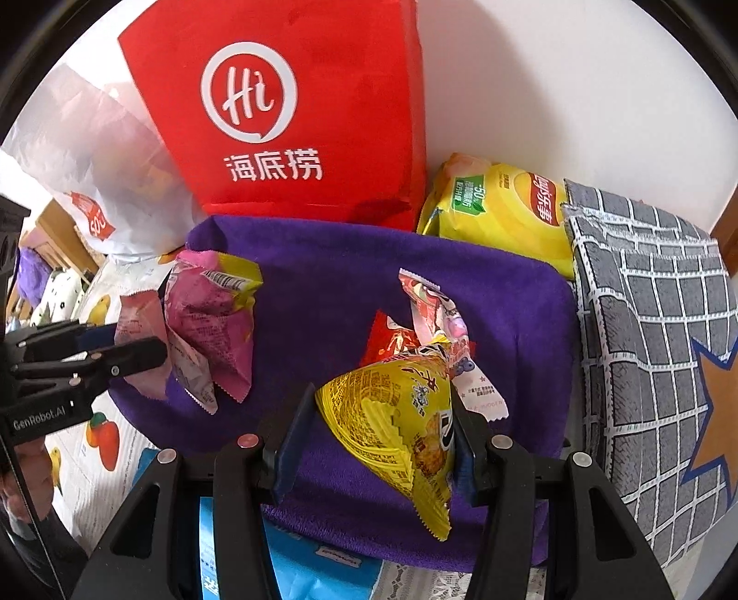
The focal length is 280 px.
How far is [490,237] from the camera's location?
0.20 meters

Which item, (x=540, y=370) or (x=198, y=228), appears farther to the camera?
(x=198, y=228)

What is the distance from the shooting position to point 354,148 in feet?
0.53

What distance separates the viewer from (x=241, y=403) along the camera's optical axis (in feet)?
0.60

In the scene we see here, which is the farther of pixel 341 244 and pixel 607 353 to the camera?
pixel 341 244

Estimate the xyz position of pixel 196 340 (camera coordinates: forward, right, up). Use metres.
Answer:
(0.159, -0.117, -0.017)

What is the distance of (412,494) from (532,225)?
8.42 inches

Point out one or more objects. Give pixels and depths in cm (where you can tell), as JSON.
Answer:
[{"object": "white bag", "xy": [92, 185]}, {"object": "white-and-pink packet", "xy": [438, 319], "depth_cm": 16.4}, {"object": "yellow crisp bag", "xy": [498, 208], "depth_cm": 20.3}, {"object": "towel", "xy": [323, 277], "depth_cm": 23.2}, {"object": "pink-and-yellow packet", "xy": [217, 323], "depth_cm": 16.7}, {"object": "grey checked cloth", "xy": [646, 346]}]

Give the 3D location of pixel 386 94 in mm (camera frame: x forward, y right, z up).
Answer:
(124, 7, 123)

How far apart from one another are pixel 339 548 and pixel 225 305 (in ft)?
0.53

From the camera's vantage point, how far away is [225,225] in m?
0.25

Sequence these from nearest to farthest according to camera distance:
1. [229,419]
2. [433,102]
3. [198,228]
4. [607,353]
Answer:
[607,353] < [229,419] < [433,102] < [198,228]

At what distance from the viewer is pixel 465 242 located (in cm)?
19.8

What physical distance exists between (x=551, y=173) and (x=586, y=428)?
248 millimetres

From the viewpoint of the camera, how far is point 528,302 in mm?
183

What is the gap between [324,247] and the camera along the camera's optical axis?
234 mm

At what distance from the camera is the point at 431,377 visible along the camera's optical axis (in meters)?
0.09

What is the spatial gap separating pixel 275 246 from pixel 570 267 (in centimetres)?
26.1
